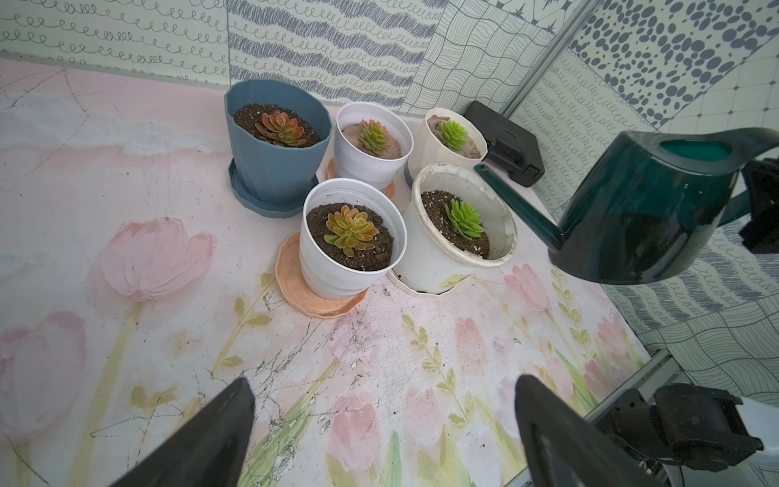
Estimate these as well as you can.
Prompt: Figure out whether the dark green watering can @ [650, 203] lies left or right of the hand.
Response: right

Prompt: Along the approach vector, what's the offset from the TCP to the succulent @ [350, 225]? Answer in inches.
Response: around 9.1 inches

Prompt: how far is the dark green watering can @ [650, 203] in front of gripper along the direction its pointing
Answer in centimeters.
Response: around 19.2 centimeters

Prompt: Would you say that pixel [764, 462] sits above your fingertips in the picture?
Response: no

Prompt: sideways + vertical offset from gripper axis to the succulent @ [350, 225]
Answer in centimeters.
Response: left: 4.0 centimeters / down: 4.7 centimeters

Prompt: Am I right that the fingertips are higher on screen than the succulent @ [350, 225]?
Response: no

